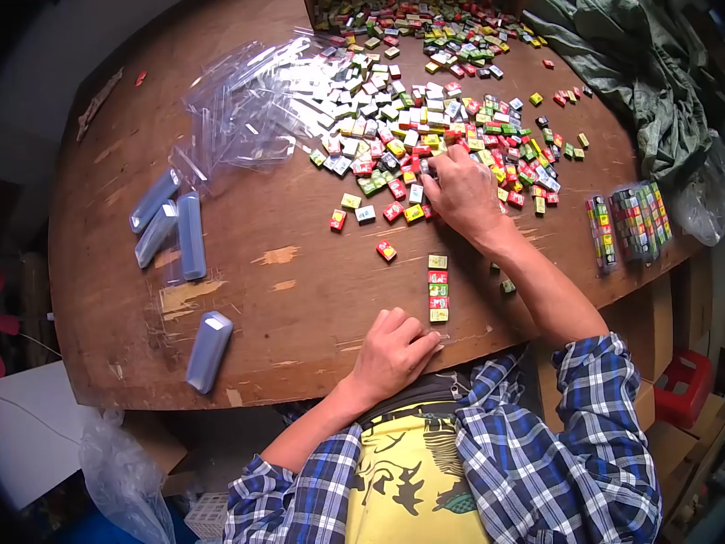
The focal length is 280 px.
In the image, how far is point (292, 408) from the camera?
44.7cm

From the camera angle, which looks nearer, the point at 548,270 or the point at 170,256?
the point at 548,270

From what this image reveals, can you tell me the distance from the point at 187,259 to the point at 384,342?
321 millimetres

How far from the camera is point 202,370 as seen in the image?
36.8 centimetres

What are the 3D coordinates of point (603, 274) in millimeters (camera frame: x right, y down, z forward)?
(420, 3, 354)

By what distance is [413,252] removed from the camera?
1.242ft

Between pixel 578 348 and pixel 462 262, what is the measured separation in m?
0.200

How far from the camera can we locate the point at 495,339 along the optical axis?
1.225ft

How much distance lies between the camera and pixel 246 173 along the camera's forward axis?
0.389 m

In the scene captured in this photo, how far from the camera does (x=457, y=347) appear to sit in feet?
1.230

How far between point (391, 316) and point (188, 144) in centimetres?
46.6

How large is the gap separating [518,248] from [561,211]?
183mm

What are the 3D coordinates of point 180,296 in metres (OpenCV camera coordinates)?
(-0.308, 0.039, 0.399)

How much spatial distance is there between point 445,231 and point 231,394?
0.424 metres

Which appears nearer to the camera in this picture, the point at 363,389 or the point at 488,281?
the point at 363,389

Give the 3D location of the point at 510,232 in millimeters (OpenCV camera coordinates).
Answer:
(173, -47, 293)

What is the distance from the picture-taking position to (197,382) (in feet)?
1.213

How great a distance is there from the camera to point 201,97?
39.1cm

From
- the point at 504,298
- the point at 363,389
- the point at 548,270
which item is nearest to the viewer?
the point at 548,270

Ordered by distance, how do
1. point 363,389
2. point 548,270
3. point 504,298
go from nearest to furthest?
point 548,270
point 363,389
point 504,298

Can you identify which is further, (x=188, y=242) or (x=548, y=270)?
(x=188, y=242)

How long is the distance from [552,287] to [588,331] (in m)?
0.071

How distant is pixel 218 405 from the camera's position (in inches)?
15.61
